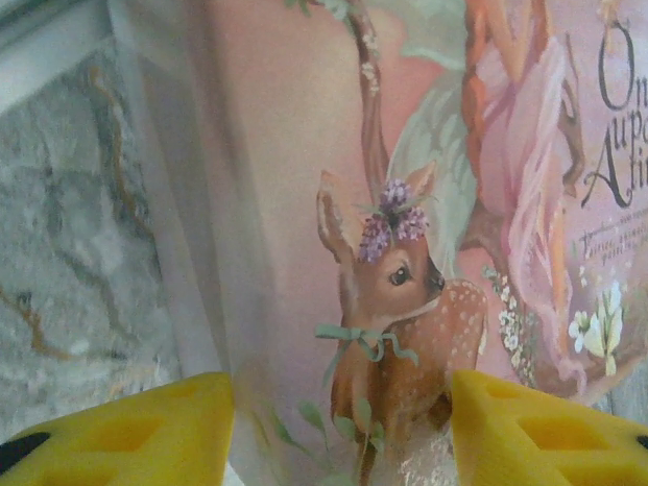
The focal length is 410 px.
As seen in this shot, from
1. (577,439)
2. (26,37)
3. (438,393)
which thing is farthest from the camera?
(26,37)

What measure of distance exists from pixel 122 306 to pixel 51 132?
0.055 meters

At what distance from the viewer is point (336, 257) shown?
0.081 metres

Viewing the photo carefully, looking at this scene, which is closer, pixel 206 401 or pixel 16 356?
pixel 206 401

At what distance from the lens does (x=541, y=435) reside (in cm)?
7.1

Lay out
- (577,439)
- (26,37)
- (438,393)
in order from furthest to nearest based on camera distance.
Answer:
(26,37) > (438,393) > (577,439)

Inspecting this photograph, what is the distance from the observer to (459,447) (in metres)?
0.083

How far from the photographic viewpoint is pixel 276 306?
0.081 m

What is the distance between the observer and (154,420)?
71 millimetres

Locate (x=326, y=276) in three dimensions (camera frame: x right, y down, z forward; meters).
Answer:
(0.000, 0.007, 0.081)

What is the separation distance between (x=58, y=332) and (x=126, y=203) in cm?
4.3

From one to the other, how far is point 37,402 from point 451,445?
116 millimetres

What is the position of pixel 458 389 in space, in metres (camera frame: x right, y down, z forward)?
(0.028, 0.030, 0.083)

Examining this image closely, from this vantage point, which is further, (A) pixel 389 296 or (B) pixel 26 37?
(B) pixel 26 37

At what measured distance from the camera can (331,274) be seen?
0.265 ft

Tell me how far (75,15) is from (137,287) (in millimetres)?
83

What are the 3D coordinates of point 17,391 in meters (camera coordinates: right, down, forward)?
(-0.088, 0.042, 0.116)

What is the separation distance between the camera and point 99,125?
0.123m

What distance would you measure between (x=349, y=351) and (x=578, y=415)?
0.041 m

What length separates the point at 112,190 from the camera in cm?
12.6

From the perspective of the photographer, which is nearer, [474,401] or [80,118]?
[474,401]

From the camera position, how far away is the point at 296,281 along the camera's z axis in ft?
0.264

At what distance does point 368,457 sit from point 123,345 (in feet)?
0.289
